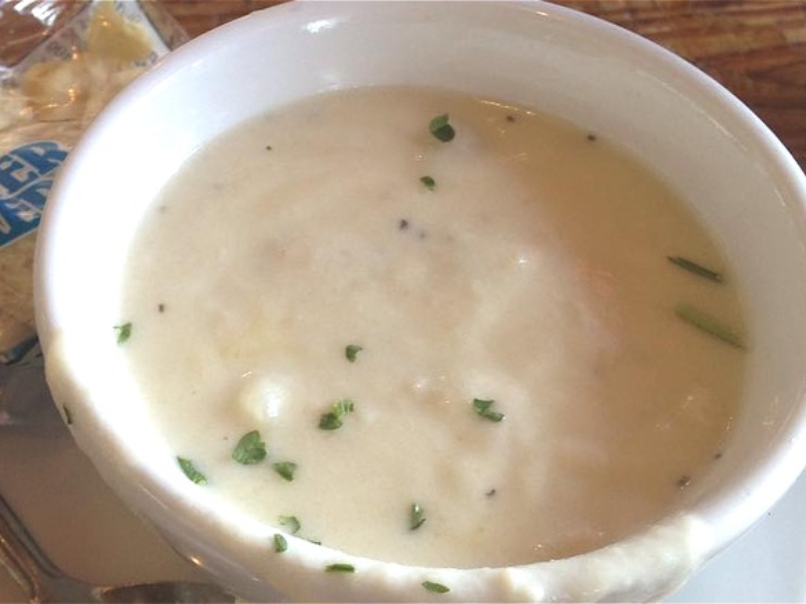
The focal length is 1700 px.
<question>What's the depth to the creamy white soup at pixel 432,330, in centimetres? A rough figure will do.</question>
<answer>25 centimetres</answer>
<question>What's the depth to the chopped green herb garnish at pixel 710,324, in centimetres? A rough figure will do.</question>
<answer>26 centimetres</answer>
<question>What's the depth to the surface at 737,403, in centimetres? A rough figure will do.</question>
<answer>25 centimetres</answer>
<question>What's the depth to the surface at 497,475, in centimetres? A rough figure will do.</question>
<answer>24 centimetres</answer>
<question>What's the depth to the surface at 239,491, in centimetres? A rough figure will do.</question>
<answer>24 centimetres</answer>
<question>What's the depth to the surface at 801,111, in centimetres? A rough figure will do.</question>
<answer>33 centimetres</answer>
